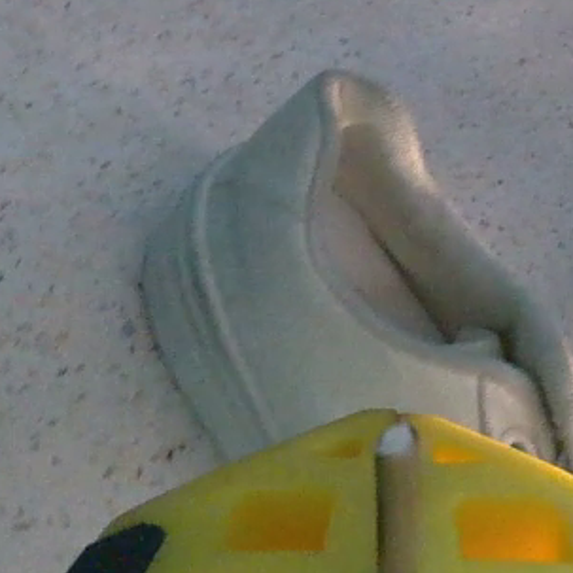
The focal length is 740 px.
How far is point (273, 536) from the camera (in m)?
0.073
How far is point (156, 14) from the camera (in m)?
0.295
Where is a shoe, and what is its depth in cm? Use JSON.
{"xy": [311, 284], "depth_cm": 17.0}
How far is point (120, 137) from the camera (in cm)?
25.6
